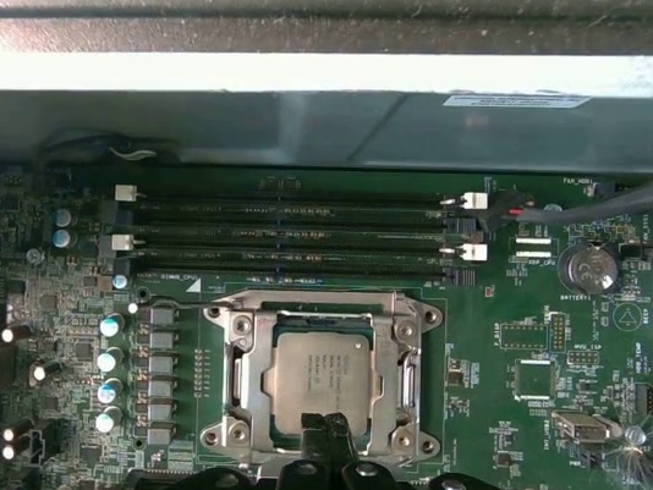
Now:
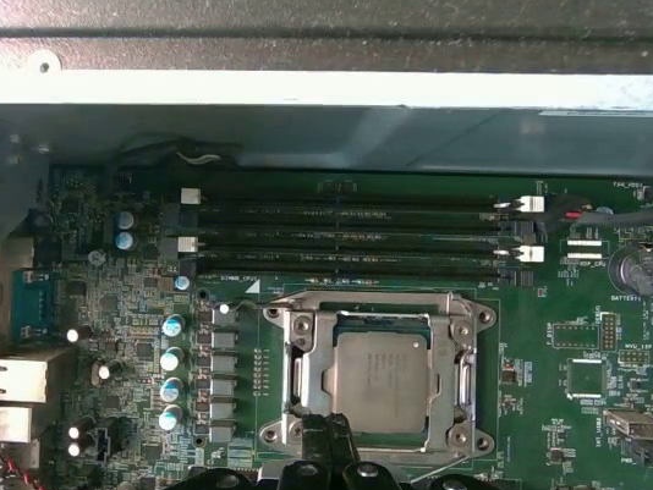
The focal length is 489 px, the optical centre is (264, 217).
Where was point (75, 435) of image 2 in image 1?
[9, 437]
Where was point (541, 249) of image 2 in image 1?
[483, 248]
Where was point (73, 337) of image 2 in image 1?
[8, 337]
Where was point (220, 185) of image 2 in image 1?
[161, 181]
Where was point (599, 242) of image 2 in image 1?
[548, 240]
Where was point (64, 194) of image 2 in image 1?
[2, 191]
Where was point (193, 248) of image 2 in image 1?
[128, 246]
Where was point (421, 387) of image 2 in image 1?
[363, 389]
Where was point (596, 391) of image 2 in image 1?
[544, 393]
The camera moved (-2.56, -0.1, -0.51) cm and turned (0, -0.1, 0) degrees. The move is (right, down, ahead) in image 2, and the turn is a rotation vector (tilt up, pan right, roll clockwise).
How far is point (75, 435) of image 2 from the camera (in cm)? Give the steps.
Same point in image 1: (9, 437)
Lens distortion: small
Corrected for the turn = (9, 437) rotated by (0, 0.1, 0) degrees = (10, 437)
Disparity in x = 10 - 75 = -65 px
Pixels from centre = 10 - 264 = -254 px
Depth = (focal length * move right - pixels from centre * move ahead) / disparity = (489 * (-2.56) - (-254) * (-0.51)) / (-65) = (-1251.84 - 129.54) / (-65) = -1381.38 / (-65) = 21.3 cm
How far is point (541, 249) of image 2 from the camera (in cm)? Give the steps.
Same point in image 1: (483, 248)
Lens distortion: small
Corrected for the turn = (483, 248) rotated by (0, 0.1, 0) degrees = (484, 248)
Disparity in x = 484 - 541 = -57 px
Pixels from centre = 484 - 264 = 220 px
Depth = (focal length * move right - pixels from centre * move ahead) / disparity = (489 * (-2.56) - 220 * (-0.51)) / (-57) = (-1251.84 - (-112.2)) / (-57) = -1139.64 / (-57) = 20.0 cm
